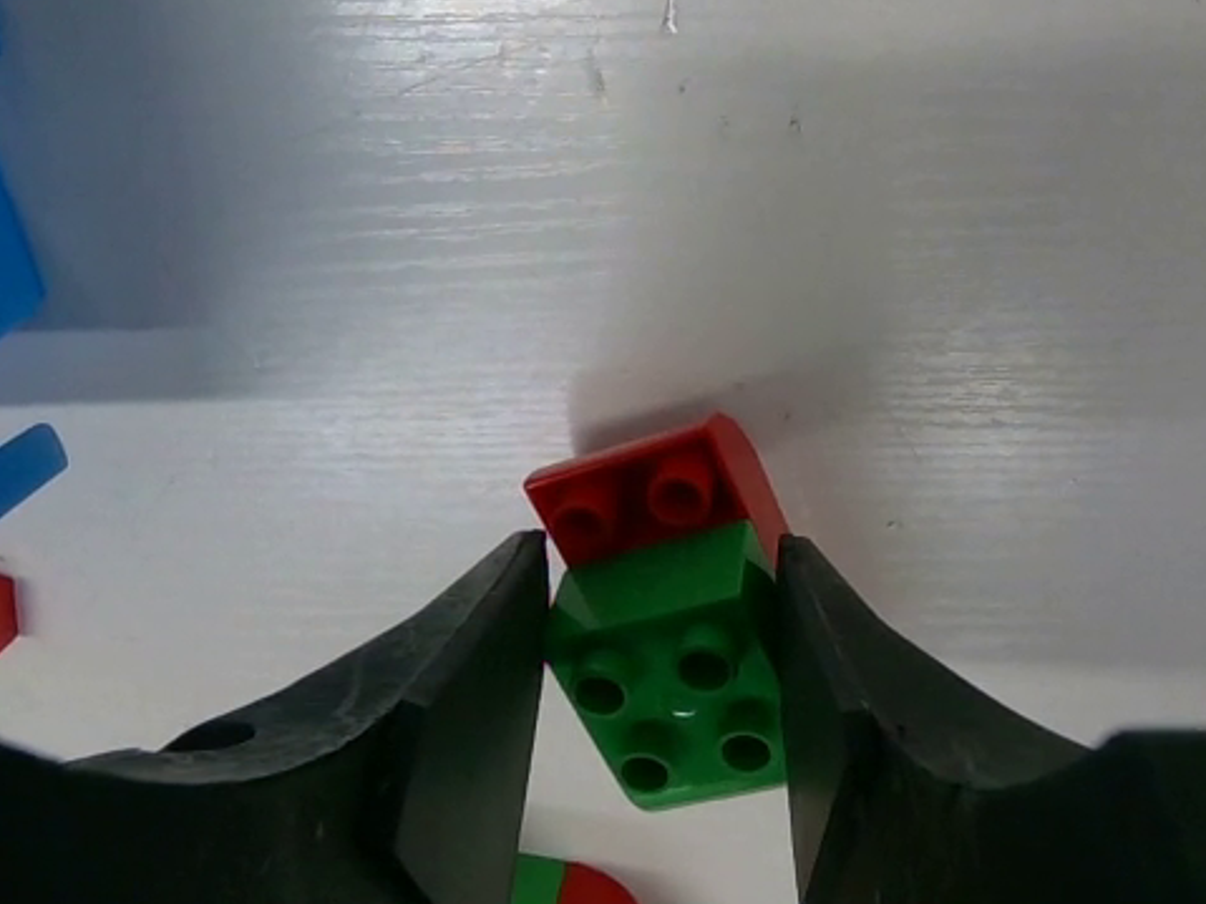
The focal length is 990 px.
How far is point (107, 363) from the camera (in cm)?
16.9
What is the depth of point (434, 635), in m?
0.10
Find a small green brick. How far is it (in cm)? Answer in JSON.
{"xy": [658, 658], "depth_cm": 13.5}
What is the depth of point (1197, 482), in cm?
16.0
